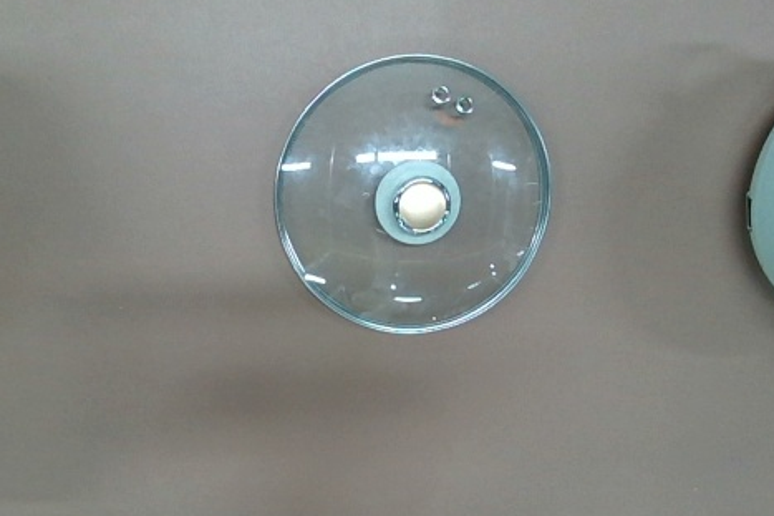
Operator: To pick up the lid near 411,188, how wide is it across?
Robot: From the image, the width of the lid near 411,188 is estimated at 23.6 cm.
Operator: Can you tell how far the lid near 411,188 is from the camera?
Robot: The camera depth at the lid near 411,188 is 52.2 cm.
